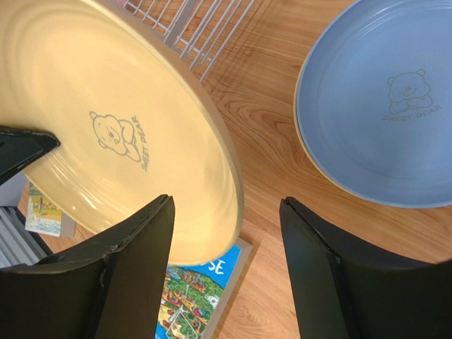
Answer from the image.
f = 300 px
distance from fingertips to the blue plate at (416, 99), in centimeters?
22.7 cm
